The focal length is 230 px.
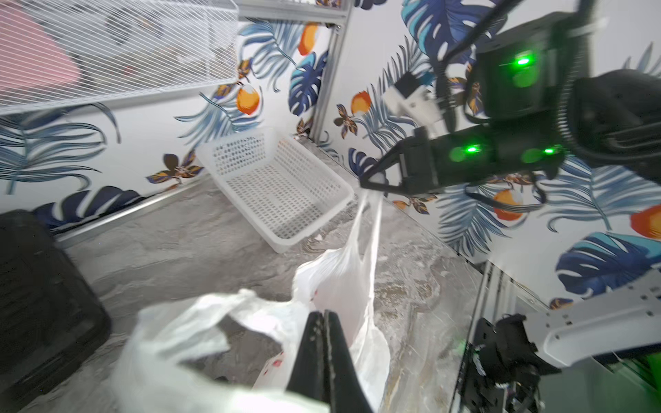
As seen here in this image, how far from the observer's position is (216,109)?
1.854ft

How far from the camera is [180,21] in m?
0.321

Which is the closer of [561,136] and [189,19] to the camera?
[561,136]

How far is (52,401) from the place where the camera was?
1.023 ft

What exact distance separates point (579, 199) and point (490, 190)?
0.168m

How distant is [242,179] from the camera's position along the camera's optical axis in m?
0.672

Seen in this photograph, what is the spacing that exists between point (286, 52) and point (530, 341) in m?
0.781

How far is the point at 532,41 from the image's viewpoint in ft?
0.621

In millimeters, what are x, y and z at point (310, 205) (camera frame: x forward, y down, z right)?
(673, 27, -46)

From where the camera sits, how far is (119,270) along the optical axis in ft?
1.417

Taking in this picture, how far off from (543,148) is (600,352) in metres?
0.331

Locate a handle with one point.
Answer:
[353,239]

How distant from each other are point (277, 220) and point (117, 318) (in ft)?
1.115

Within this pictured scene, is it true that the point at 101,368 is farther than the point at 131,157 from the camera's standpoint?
No

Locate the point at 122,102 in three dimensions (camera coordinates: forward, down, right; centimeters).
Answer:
(40.5, -15.1, -35.6)

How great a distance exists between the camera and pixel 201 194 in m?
0.596

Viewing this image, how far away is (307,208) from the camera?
0.663 m

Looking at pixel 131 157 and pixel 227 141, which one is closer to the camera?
pixel 131 157
